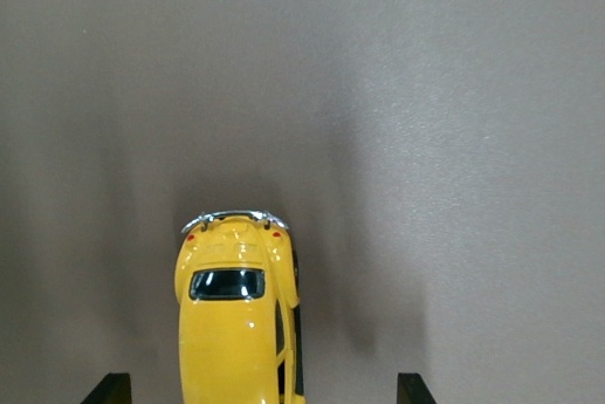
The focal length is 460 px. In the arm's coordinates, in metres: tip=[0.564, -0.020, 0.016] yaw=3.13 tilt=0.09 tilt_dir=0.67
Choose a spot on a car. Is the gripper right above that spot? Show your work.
Car: pixel (236, 347)
Going straight down, the gripper lands at: (265, 382)
Error right in the image: about -0.008 m
Error up in the image: about 0.017 m
Image right, in the arm's axes = (cos(yaw), sin(yaw)) = (cos(3.13), sin(3.13)) = (-1.000, 0.012)
Image up, in the arm's axes = (-sin(yaw), cos(yaw)) = (-0.012, -1.000)
Move = error right * image right + error up * image up = -0.008 * (-1.000, 0.012) + 0.017 * (-0.012, -1.000) = (0.008, -0.017) m
Goal = tip + move = (0.564, -0.020) + (0.008, -0.017) = (0.572, -0.037) m
Distance to move = sqrt(0.008^2 + (-0.017)^2) = 0.019 m
Lined up (within 0.02 m)? 0.019 < 0.02, so yes
